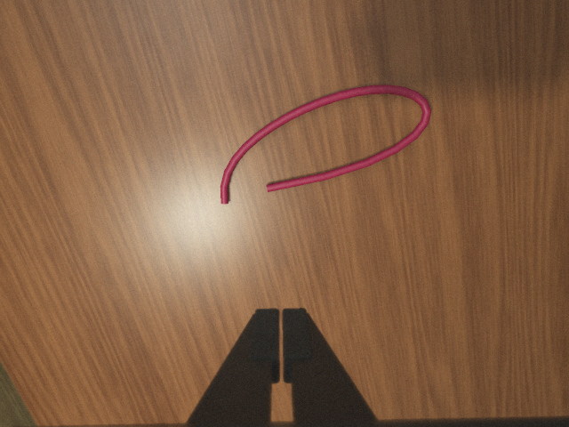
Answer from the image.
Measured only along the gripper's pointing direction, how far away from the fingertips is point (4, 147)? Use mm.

186mm

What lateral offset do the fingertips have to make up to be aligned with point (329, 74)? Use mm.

right: 38mm

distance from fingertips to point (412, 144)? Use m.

0.210m

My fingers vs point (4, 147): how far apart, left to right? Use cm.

left: 22.1cm

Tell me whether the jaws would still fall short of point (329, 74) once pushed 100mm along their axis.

yes

